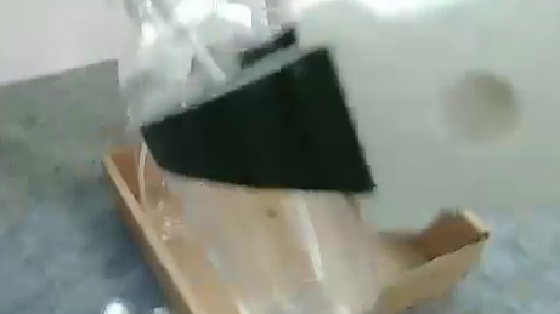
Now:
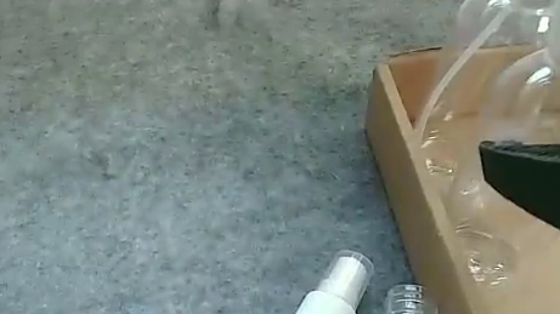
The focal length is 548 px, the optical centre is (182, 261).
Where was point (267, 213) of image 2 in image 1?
[49, 290]
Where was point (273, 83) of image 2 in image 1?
[37, 187]
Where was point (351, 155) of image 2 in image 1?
[108, 228]
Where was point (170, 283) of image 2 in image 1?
out of view
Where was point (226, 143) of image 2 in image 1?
[6, 243]
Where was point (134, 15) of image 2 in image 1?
out of view
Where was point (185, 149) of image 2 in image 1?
out of view
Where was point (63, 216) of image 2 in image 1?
out of view
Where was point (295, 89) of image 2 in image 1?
[56, 188]
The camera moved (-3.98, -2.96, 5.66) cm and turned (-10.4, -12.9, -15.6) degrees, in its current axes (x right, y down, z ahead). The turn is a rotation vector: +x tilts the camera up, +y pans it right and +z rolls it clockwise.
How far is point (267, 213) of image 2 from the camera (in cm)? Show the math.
Match in image 1: (49, 290)
Lens distortion: small
Corrected for the turn = (49, 290) rotated by (10.4, 12.9, 15.6) degrees = (184, 172)
Parallax in x = 184 − 267 = -83 px
Pixels from centre = 184 − 182 = 2 px
Depth = (focal length × move right − pixels from centre × move ahead) / parallax = (548 × (-3.98) − 2 × 5.66) / (-83) = (-2181.04 − 11.32) / (-83) = -2192.36 / (-83) = 26.4 cm
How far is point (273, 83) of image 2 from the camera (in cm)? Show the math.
Match in image 1: (37, 187)
Lens distortion: small
Corrected for the turn = (37, 187) rotated by (10.4, 12.9, 15.6) degrees = (198, 66)
Parallax in x = 198 − 273 = -75 px
Pixels from centre = 198 − 182 = 16 px
Depth = (focal length × move right − pixels from centre × move ahead) / parallax = (548 × (-3.98) − 16 × 5.66) / (-75) = (-2181.04 − 90.56) / (-75) = -2271.6 / (-75) = 30.3 cm
